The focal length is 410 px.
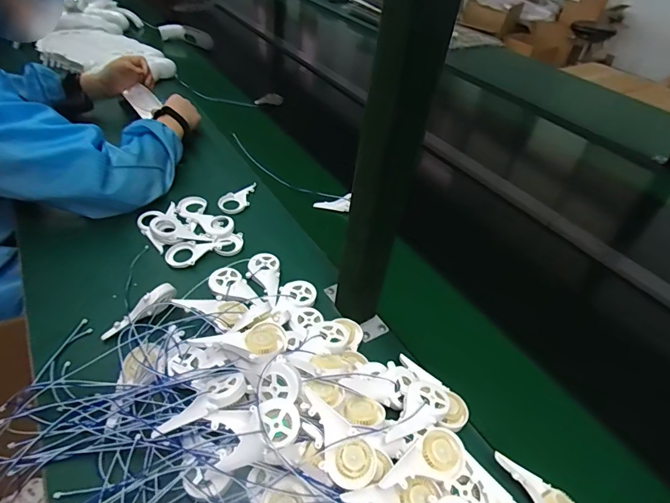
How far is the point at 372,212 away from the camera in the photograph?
413 mm

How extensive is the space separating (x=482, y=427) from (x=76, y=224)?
2.190ft

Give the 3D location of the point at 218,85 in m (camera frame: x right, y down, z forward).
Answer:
(-0.340, -0.481, 1.182)

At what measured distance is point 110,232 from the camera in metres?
0.619

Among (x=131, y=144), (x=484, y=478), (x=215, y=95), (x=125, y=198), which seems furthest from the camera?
(x=215, y=95)

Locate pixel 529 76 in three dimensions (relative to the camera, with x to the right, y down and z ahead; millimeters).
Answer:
(739, -668, 1597)

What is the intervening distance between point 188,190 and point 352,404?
489 mm

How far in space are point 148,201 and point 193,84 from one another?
0.614 meters

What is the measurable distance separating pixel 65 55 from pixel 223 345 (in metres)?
1.139

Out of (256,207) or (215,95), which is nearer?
(256,207)

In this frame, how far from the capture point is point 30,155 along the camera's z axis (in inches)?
20.56

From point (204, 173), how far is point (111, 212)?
0.625 ft

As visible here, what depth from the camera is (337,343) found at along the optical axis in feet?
1.544

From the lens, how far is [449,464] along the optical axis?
0.380m

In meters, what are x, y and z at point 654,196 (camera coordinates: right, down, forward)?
(0.764, -0.132, 1.014)

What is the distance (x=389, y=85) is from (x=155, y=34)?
156.0cm

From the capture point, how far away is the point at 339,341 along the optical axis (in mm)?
472

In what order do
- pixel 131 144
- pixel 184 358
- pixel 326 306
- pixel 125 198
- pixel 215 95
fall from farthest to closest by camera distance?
1. pixel 215 95
2. pixel 131 144
3. pixel 125 198
4. pixel 326 306
5. pixel 184 358

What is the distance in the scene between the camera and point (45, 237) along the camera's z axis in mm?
588

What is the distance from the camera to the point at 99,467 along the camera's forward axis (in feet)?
1.200

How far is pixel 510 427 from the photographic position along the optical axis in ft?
1.904

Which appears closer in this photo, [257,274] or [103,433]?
[103,433]

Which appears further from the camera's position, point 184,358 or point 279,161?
point 279,161
